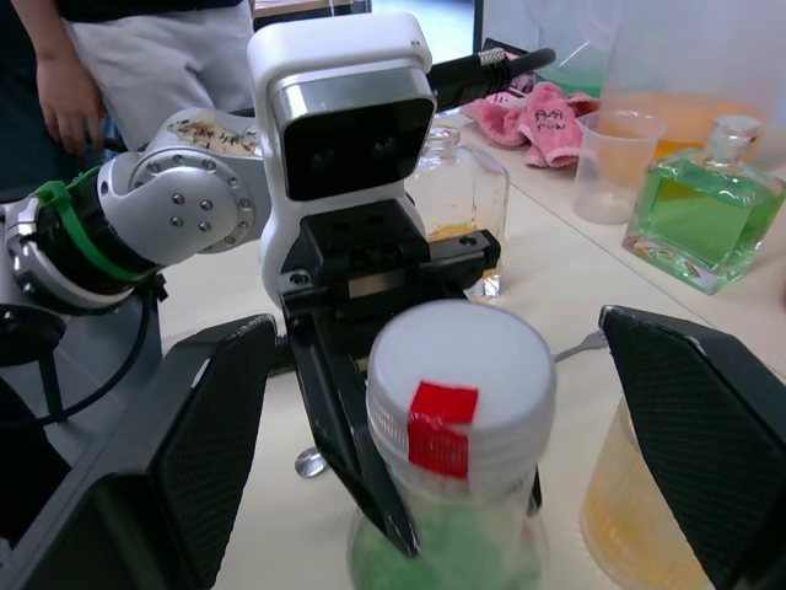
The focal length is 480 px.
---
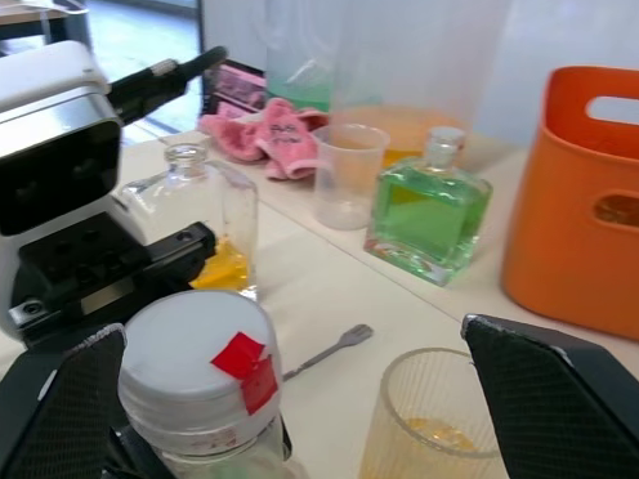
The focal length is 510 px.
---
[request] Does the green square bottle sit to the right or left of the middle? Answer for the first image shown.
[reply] right
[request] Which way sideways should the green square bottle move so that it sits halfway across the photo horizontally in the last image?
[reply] left
